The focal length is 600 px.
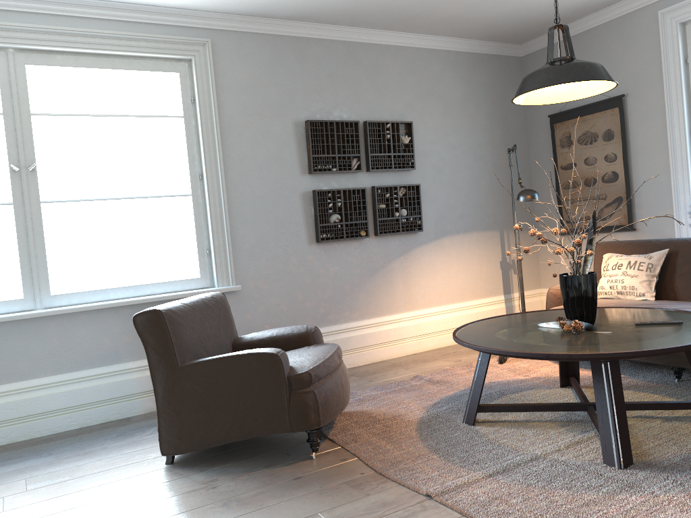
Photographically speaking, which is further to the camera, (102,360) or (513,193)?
(513,193)

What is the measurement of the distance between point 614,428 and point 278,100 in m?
3.28

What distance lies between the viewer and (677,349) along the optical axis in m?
2.40

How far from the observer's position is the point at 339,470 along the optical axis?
2722mm

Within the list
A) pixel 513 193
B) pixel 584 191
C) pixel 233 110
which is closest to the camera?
pixel 233 110

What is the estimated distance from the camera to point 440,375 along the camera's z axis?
162 inches

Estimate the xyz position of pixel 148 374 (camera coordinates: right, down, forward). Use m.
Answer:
(-1.33, 0.81, 4.05)

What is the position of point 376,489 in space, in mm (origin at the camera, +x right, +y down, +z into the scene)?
(127, 972, 2483)

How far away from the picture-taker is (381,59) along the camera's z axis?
5.07 meters

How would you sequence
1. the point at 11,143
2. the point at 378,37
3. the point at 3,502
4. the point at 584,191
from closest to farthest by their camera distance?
the point at 3,502 < the point at 11,143 < the point at 378,37 < the point at 584,191

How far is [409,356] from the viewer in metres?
5.03

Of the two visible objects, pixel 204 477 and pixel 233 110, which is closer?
pixel 204 477

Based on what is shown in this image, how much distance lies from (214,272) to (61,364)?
1152 mm

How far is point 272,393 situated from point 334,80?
2.89 metres

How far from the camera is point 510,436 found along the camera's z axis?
2.92 meters

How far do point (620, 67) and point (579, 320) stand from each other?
2969 millimetres

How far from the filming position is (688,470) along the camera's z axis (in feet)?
7.72

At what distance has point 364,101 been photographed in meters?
4.98

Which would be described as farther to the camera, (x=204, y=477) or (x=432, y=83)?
(x=432, y=83)

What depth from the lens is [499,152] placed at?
572 cm

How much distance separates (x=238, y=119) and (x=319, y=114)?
68 centimetres

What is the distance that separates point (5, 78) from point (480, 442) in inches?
138

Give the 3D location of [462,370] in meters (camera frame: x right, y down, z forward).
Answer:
(0.83, 0.82, 4.24)
